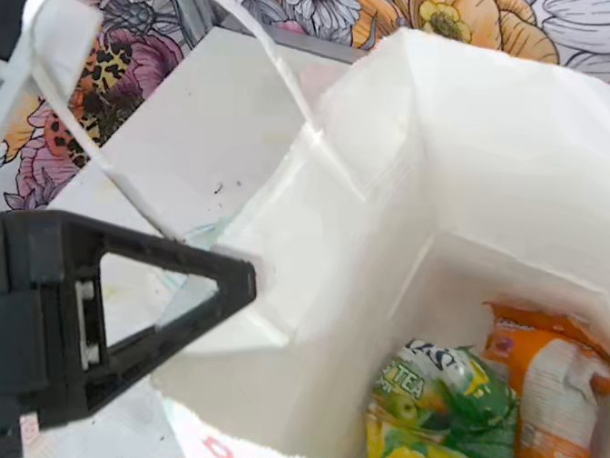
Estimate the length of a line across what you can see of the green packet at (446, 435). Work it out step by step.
True span ≈ 9.1 cm
Opposite edges: (367, 422), (513, 446)
Span in the image = √((513 − 367)² + (446 − 422)²) = 148 px
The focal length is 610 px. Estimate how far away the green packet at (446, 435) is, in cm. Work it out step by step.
Depth = focal length × true span ÷ span in the image = 610 × 9.1 ÷ 148 = 37.5 cm
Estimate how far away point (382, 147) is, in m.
0.299
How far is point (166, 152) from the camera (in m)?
0.678
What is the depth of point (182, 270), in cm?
22.7
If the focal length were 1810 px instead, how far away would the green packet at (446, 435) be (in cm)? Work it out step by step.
Depth = focal length × true span ÷ span in the image = 1810 × 9.1 ÷ 148 = 111.3 cm
